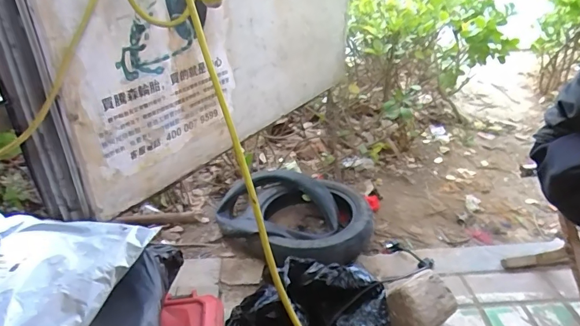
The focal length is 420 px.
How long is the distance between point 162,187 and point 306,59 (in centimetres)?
51.7

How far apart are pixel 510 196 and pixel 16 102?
4.399 feet

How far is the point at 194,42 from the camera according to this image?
73.1 centimetres

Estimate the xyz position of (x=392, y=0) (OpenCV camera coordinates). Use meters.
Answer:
(0.414, -0.654, 1.679)

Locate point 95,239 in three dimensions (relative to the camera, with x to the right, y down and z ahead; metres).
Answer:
(-0.273, 0.107, 0.583)

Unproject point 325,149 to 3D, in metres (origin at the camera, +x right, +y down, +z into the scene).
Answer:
(0.130, -0.050, 1.527)

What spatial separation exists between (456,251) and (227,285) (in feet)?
1.940

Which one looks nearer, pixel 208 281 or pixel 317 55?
pixel 208 281

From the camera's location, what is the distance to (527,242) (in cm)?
114.4

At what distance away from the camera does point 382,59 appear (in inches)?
67.49

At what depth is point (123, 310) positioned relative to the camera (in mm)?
591

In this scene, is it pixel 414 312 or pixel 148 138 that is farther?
pixel 414 312

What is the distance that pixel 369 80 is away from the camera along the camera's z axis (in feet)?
5.785

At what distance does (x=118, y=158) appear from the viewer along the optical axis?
0.672m

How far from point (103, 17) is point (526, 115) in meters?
1.820

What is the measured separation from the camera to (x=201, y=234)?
1196 mm

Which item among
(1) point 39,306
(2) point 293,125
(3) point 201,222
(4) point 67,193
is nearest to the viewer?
(1) point 39,306

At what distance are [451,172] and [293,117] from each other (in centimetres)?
63.5

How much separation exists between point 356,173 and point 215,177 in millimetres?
478

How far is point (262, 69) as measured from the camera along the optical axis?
3.001 ft

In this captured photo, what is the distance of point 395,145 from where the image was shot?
5.100 feet

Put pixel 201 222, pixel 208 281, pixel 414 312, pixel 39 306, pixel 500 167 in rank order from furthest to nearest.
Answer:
pixel 500 167 → pixel 201 222 → pixel 208 281 → pixel 414 312 → pixel 39 306

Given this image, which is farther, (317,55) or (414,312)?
(317,55)
